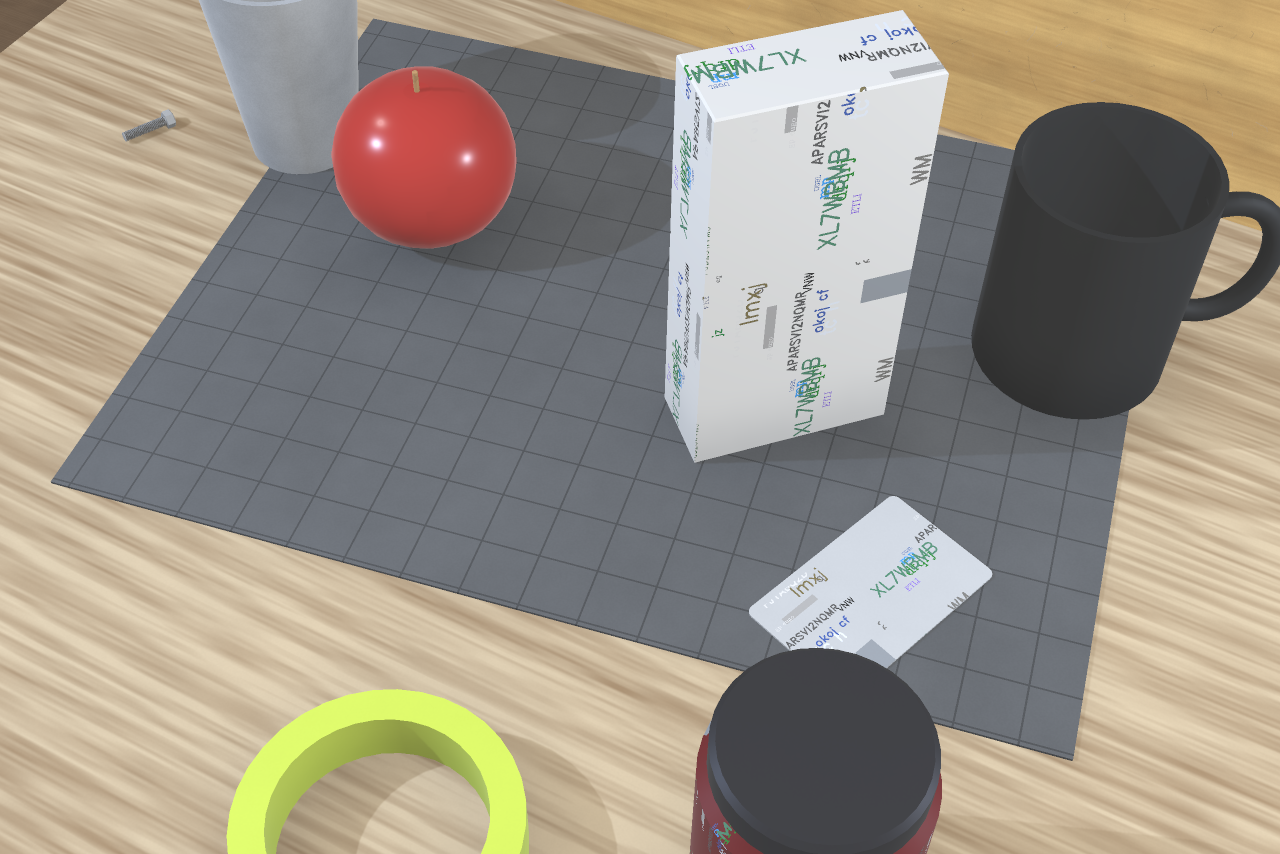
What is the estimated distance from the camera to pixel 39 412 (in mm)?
702

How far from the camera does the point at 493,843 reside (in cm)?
55.1

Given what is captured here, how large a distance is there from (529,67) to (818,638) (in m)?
0.37

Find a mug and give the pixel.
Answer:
[1096, 290]

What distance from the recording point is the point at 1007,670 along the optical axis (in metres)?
0.62

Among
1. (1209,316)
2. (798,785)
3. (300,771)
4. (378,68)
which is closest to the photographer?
(798,785)

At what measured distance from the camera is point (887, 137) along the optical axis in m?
0.58

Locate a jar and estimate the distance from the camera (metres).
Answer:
[817, 761], 0.481 metres

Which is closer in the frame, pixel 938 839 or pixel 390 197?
pixel 938 839

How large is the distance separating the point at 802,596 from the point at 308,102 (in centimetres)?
33.0

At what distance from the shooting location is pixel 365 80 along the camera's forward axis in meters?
0.85

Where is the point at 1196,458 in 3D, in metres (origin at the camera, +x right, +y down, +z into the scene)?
(0.234, 0.013, 0.693)

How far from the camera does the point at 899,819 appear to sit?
1.540 ft

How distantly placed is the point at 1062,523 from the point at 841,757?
8.87 inches

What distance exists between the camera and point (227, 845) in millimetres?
549

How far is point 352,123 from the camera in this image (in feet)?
2.37

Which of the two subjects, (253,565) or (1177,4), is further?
(1177,4)

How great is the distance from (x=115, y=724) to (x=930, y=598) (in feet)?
1.02

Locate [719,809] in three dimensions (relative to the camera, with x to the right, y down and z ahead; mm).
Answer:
(24, 114, 489)
